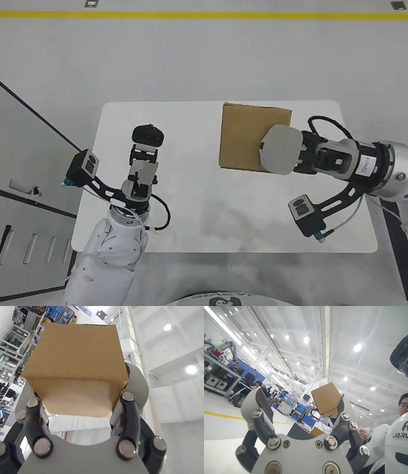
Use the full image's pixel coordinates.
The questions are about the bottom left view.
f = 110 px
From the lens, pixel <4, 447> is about 0.06 m away.
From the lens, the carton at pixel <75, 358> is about 0.09 m away.
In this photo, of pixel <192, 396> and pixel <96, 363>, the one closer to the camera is pixel <96, 363>.
